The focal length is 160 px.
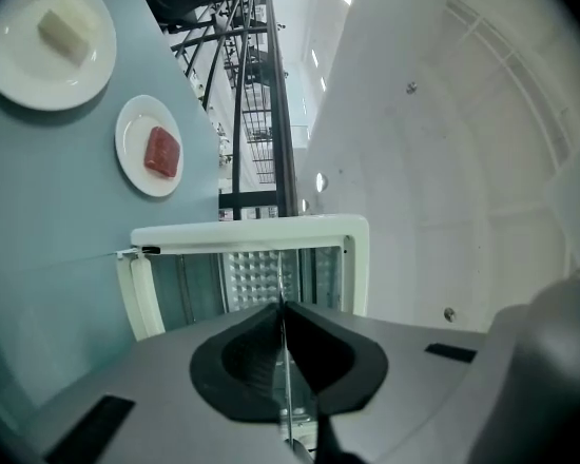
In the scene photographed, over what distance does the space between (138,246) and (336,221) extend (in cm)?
20.3

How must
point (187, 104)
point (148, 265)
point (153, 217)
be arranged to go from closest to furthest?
1. point (148, 265)
2. point (153, 217)
3. point (187, 104)

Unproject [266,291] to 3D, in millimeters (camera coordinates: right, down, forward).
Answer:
(-60, 155, 397)

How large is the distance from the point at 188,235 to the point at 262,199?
1.553 feet

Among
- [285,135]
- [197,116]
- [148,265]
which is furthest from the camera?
[285,135]

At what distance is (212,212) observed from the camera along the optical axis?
0.410 m

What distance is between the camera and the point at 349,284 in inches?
5.86

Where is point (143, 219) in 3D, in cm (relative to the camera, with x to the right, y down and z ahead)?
(-19.4, -1.4, 16.4)

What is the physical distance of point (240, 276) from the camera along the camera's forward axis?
0.388 m

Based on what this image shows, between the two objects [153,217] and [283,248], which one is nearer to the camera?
[283,248]

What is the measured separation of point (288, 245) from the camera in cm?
14.1

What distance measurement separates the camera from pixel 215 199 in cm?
43.4

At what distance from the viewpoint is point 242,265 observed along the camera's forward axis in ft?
1.266

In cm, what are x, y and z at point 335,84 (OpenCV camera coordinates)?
(92.9, -280.0, 232.1)

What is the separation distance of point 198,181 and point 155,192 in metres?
0.159

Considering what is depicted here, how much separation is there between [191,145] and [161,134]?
0.125 meters

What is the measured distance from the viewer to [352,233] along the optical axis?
141mm

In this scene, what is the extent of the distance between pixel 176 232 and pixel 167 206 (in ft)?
0.432

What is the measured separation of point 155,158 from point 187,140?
0.132 m

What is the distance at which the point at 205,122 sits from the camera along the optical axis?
0.336 m

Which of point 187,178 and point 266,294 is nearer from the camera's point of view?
point 187,178

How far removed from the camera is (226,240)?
13.3 cm
